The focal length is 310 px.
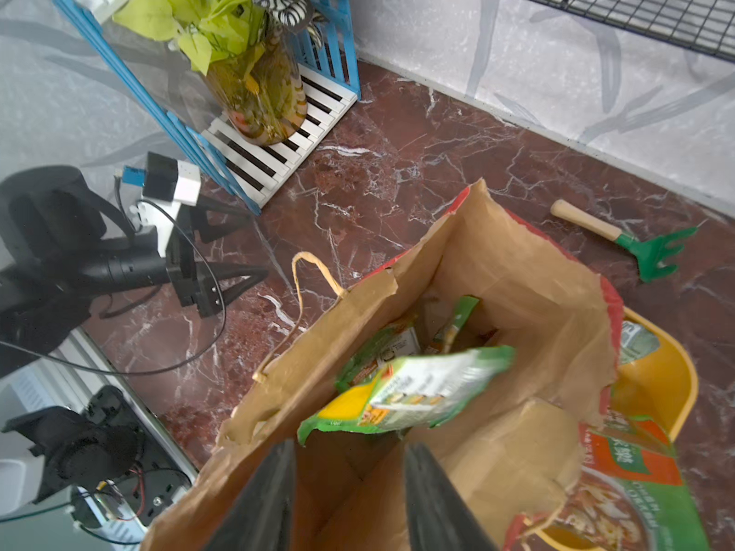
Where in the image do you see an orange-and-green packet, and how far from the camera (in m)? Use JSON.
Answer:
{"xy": [622, 482], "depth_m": 0.325}

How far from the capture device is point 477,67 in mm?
550

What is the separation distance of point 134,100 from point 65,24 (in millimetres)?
116

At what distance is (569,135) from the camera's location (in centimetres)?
54.3

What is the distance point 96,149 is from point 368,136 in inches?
18.12

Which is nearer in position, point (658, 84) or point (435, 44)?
point (658, 84)

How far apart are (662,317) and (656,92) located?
0.907ft

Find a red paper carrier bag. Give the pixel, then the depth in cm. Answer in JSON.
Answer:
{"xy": [512, 287], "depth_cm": 27.1}

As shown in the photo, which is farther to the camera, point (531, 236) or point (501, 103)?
point (501, 103)

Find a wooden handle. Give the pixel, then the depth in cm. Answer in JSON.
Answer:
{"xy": [589, 221], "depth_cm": 45.8}

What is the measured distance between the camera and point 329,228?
0.519 m

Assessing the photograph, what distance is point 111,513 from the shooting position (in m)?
0.384

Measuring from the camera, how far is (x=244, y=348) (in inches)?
18.44

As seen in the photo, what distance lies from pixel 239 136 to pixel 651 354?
2.278 feet

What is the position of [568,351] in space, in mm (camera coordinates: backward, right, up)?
(-225, 139, -49)

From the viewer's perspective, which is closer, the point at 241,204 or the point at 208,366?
the point at 208,366

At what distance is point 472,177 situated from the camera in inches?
20.60

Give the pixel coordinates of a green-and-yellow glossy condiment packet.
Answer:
(407, 391)

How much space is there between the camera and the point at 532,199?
500 millimetres

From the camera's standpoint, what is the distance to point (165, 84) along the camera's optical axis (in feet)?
1.711

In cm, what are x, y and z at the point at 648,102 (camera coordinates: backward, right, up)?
(-45.0, 38.1, 22.0)
